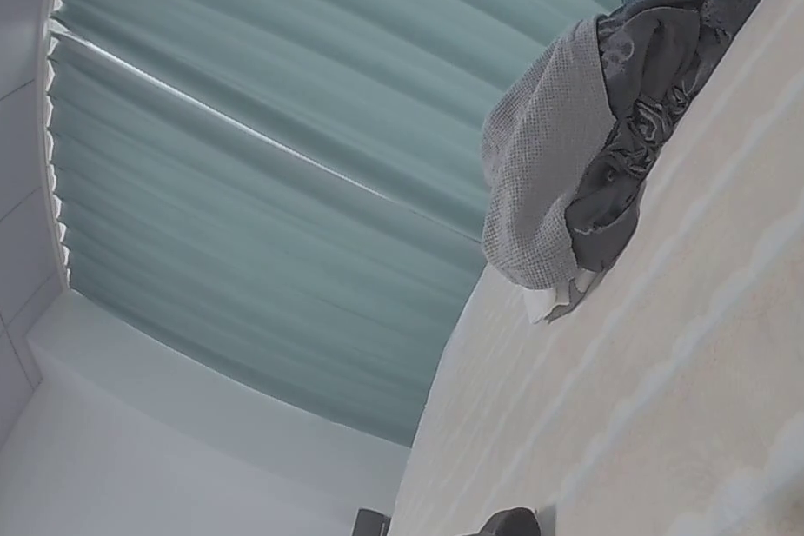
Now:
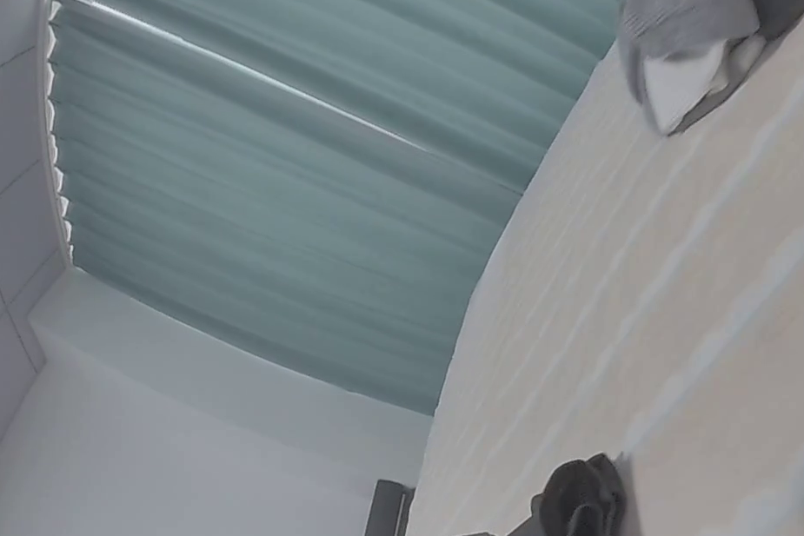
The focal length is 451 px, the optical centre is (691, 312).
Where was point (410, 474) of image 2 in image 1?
[387, 504]
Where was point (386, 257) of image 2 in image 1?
[367, 300]
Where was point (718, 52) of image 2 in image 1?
[555, 286]
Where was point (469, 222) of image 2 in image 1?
[446, 272]
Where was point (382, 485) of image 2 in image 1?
[363, 513]
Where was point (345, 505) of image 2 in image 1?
[327, 530]
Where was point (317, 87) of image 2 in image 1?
[301, 142]
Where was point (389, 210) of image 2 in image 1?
[370, 258]
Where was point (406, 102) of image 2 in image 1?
[384, 160]
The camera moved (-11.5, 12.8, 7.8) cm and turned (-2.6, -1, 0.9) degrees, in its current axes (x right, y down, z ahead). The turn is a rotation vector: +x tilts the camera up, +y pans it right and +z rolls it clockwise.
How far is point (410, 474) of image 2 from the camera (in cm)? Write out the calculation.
Same point in image 1: (387, 504)
Lens distortion: too large to triangulate
Depth by eye ≈ 217.9 cm
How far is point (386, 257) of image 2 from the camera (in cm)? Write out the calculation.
Same point in image 1: (367, 300)
Lens distortion: too large to triangulate
Depth by eye ≈ 172.2 cm
